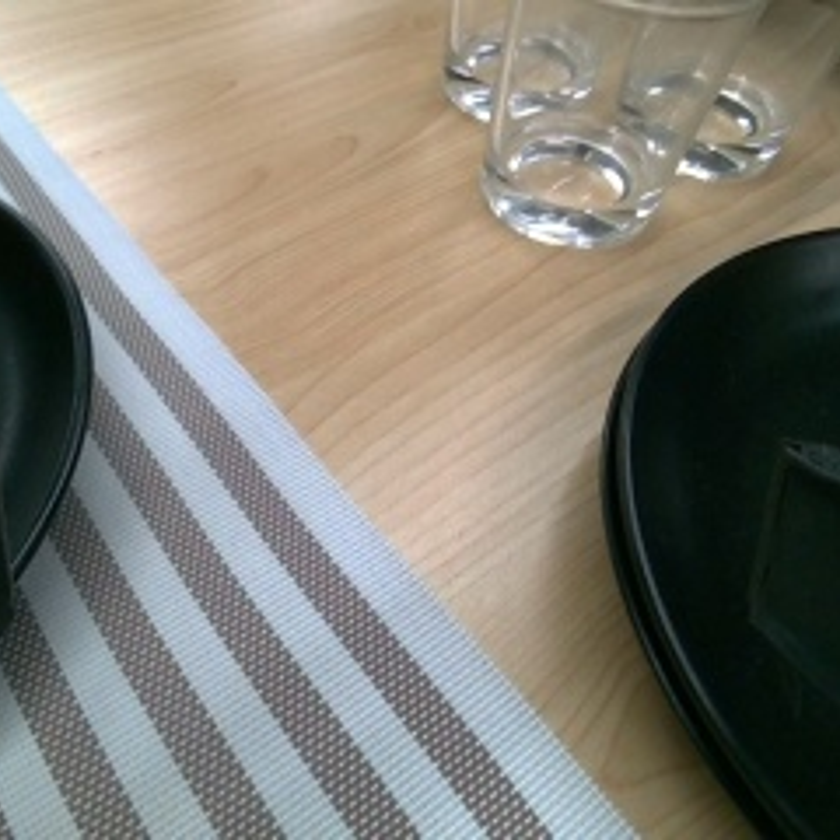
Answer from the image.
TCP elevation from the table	0.08 m
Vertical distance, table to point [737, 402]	0.02 m
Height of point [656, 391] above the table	0.03 m
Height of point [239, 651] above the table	0.00 m
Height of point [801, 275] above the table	0.03 m
